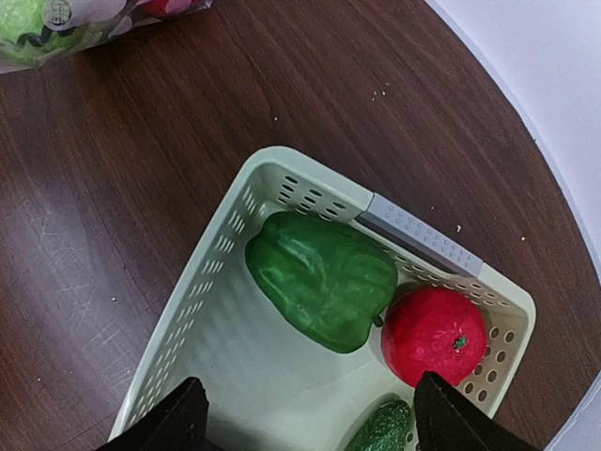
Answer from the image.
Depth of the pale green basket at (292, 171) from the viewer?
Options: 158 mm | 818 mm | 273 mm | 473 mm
158 mm
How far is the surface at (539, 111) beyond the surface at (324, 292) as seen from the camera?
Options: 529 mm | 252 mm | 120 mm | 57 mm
120 mm
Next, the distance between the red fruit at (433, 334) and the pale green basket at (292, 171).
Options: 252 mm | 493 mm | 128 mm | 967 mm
128 mm
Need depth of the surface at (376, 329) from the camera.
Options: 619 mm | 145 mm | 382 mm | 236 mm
236 mm
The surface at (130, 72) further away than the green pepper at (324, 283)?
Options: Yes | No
Yes
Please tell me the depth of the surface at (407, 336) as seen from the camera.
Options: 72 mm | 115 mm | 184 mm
184 mm
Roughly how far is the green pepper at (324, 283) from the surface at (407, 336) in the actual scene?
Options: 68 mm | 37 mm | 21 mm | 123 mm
68 mm
